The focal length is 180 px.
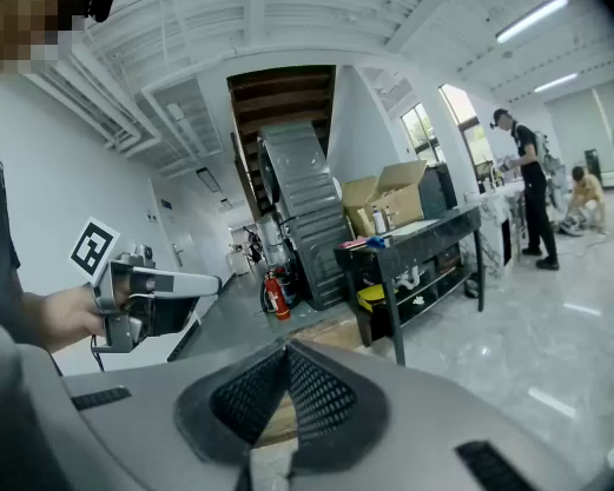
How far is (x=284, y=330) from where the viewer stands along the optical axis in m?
1.39

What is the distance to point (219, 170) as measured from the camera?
317.5 centimetres

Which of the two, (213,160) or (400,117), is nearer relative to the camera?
(213,160)

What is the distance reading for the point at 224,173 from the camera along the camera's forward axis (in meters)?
3.44

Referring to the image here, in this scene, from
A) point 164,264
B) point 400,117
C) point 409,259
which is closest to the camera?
point 409,259

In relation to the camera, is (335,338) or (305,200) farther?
(305,200)

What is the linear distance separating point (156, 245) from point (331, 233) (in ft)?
6.20

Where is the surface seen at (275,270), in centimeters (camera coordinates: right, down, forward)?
(-34.9, 27.3, 191.6)

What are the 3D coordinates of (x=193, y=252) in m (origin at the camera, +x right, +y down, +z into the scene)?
(-1.901, 0.106, 2.634)

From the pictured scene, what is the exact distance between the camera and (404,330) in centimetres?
132.3

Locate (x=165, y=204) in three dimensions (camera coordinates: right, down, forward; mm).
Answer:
(-2034, -633, 2088)

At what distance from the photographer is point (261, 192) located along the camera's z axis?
2922mm

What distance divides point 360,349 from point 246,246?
4008mm

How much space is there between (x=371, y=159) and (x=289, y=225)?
4.536 feet

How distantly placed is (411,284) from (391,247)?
681 millimetres

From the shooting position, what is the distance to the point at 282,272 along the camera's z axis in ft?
6.21

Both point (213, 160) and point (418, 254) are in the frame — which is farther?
point (213, 160)

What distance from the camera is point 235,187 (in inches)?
156.27

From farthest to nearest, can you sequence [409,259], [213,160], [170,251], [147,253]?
[213,160]
[170,251]
[409,259]
[147,253]

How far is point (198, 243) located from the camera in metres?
3.00

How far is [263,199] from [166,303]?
3.00m

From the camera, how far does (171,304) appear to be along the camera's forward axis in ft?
0.59

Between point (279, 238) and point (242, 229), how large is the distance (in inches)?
104.69
